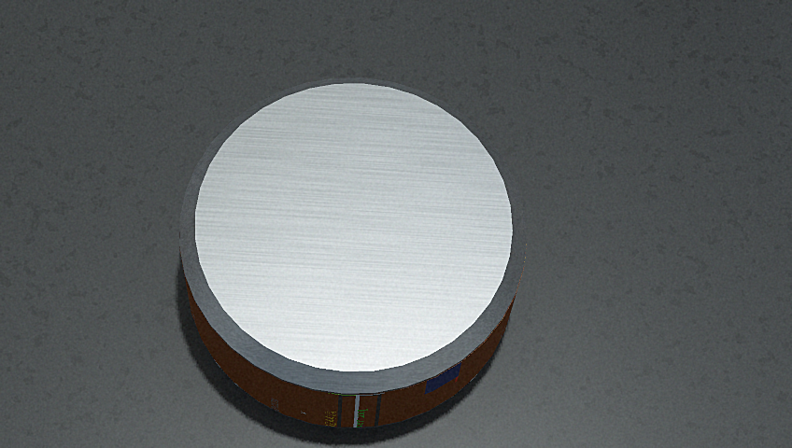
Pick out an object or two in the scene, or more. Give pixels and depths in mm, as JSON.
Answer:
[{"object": "can", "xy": [352, 251], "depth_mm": 390}]

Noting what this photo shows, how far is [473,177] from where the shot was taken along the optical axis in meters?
0.400

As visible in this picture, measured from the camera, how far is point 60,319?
16.38 inches

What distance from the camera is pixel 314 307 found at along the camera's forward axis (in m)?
0.383

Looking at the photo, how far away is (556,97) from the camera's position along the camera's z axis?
1.478ft

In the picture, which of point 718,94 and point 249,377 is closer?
point 249,377

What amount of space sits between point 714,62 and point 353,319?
0.467 feet

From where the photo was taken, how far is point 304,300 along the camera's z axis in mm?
384

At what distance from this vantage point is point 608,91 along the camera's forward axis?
0.452 meters

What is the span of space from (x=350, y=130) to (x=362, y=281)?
0.134ft

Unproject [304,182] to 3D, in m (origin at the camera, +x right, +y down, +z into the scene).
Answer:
(-0.023, -0.010, 0.397)

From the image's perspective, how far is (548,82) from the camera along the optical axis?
45.2 centimetres

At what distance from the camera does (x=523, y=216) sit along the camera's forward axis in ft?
1.311

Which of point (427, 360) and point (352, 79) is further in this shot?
point (352, 79)

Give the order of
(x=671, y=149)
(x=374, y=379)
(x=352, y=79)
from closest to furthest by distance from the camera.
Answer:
1. (x=374, y=379)
2. (x=352, y=79)
3. (x=671, y=149)

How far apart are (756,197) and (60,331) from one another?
7.43 inches

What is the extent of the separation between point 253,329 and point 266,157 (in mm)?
45

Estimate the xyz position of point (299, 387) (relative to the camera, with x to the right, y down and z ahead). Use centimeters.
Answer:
(-2.3, 3.8, 38.1)
